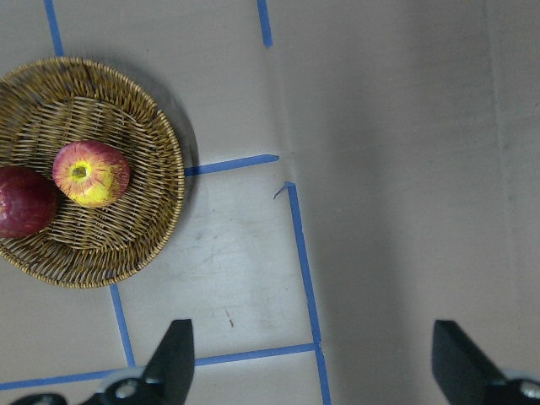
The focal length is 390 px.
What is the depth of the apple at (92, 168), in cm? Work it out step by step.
True size ~ 6.9 cm
Opposite edges: (76, 202), (105, 143)
Apparent size = sqrt((105 - 76)**2 + (202 - 143)**2) = 66 px
Distance from the camera = focal length * true size / apparent size = 390 * 6.9 / 66 = 40.8 cm
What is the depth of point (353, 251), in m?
0.467
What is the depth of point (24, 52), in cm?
44.1
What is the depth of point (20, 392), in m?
0.517
